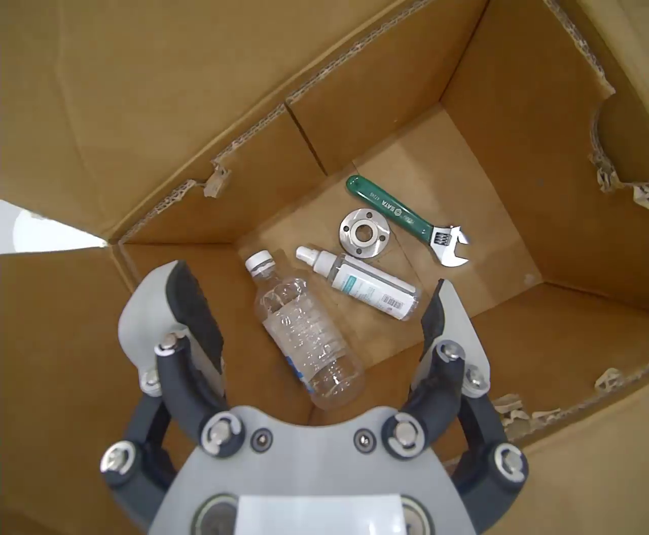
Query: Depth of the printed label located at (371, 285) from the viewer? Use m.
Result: approximately 0.25m
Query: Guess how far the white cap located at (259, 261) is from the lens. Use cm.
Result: approximately 27cm
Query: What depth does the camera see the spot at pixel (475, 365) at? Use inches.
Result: approximately 3in
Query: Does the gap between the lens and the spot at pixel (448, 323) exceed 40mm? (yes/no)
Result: yes
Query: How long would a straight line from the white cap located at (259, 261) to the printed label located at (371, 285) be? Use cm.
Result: approximately 12cm
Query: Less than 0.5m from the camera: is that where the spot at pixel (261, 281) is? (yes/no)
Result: yes
